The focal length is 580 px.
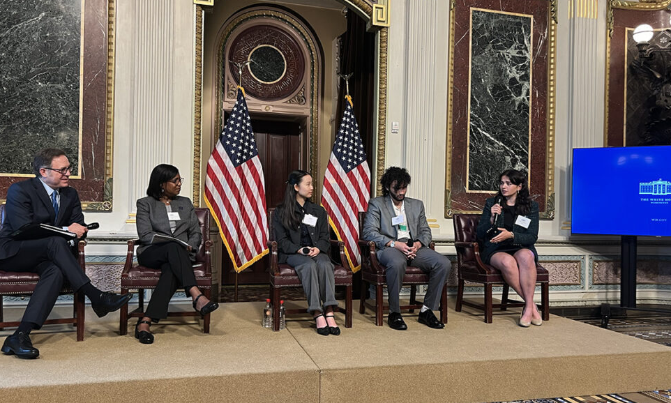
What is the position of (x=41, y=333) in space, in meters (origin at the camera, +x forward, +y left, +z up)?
(3.67, 1.85, -0.83)

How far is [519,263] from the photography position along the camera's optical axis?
14.3ft

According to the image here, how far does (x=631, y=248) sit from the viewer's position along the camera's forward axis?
5337 millimetres

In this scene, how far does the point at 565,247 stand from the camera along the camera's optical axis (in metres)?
5.68

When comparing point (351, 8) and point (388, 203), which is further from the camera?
point (351, 8)

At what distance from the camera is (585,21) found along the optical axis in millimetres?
5778

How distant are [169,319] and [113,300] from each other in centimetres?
84

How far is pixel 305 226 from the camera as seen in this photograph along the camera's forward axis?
4.22 metres

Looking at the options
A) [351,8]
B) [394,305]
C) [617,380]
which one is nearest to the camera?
[617,380]

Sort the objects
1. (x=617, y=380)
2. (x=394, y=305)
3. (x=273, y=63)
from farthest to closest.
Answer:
(x=273, y=63), (x=394, y=305), (x=617, y=380)

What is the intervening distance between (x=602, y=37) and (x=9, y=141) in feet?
18.2

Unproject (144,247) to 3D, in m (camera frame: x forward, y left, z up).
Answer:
(3.83, 1.26, -0.31)

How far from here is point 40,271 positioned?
3428 millimetres

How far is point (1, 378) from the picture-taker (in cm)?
266

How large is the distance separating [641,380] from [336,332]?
1836 mm

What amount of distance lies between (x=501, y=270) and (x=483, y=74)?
216 centimetres

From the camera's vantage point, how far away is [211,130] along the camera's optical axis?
682 cm

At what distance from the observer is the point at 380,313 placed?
413 centimetres

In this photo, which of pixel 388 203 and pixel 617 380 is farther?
pixel 388 203

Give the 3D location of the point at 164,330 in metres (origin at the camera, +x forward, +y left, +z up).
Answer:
(3.81, 1.12, -0.85)

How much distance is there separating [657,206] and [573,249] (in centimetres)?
89

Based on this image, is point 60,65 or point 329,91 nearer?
point 60,65

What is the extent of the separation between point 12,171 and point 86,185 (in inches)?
21.3
